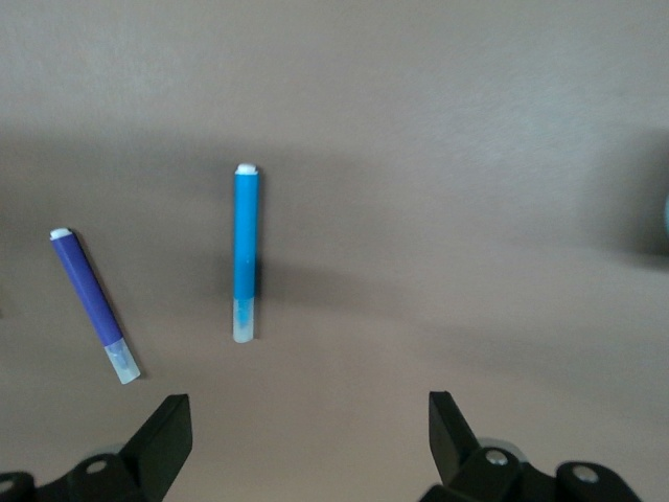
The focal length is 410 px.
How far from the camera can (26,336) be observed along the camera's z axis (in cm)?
34.4

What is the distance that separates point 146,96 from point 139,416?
267 mm

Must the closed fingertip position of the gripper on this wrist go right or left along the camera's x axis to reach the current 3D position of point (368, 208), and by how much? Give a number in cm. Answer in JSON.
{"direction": "right", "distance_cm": 3.3}

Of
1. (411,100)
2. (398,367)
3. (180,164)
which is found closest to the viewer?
(411,100)

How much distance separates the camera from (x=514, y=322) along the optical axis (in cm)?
29.9

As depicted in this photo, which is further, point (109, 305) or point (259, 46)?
point (109, 305)

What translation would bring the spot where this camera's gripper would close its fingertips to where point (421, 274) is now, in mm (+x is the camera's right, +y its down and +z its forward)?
(73, -44, 132)

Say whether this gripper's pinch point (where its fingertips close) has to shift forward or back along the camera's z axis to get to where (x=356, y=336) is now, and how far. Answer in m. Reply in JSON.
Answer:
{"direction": "forward", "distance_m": 0.150}

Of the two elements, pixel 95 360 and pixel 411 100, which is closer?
pixel 411 100

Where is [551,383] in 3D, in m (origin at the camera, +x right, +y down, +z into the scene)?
(0.165, 0.100, 0.308)

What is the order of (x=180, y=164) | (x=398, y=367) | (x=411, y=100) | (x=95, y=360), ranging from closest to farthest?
(x=411, y=100), (x=180, y=164), (x=398, y=367), (x=95, y=360)

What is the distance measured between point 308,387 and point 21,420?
273 mm

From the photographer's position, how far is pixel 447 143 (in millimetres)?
272

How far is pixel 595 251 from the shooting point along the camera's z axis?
0.280 m

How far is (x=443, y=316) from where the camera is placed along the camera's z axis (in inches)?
11.92

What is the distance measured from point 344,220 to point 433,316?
0.323ft

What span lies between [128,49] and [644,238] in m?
0.378

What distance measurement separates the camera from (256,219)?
0.956 feet

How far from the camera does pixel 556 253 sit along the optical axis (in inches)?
11.15

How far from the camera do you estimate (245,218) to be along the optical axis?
28.6 centimetres

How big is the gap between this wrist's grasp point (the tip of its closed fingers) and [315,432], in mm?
199

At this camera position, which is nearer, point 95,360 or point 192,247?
point 192,247

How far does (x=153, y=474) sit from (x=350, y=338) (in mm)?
206

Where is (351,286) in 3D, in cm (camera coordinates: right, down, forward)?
(1.1, 2.5, 30.4)

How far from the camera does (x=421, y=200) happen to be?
0.283m

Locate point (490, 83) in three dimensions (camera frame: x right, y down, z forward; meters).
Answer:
(0.099, -0.110, 0.260)

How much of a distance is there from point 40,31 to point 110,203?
0.406 feet
